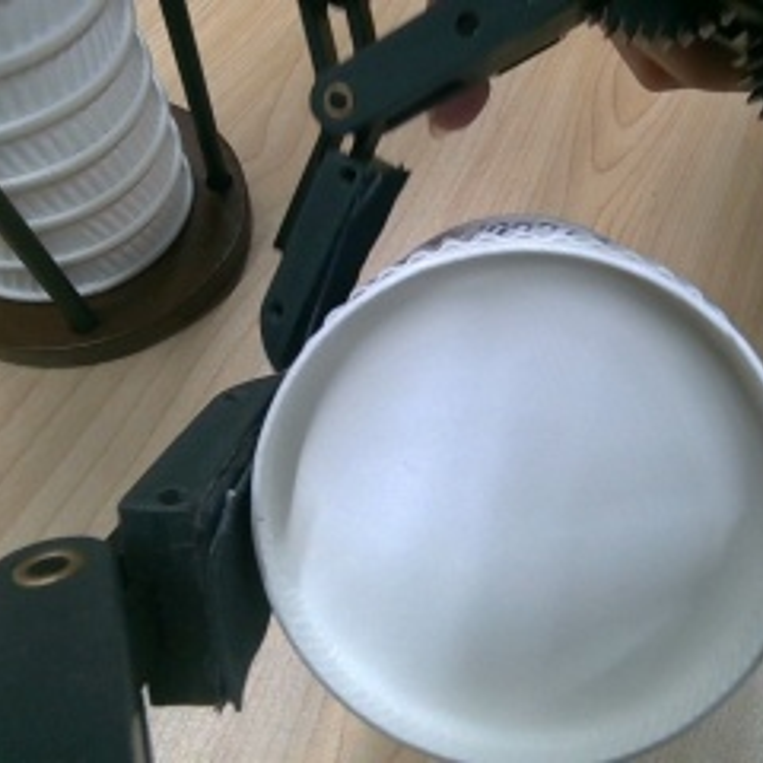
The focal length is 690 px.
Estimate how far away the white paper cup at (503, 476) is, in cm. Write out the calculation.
Actual size ~ 5.7 cm
Endpoints: (349, 300), (707, 709)
Size in pixels = sqrt((707 - 349)**2 + (709 - 300)**2) = 544 px
Distance = focal length * actual size / size in pixels = 690 * 5.7 / 544 = 7.2 cm
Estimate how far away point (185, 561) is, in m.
0.069
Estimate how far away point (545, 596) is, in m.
0.076
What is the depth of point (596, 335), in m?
0.071
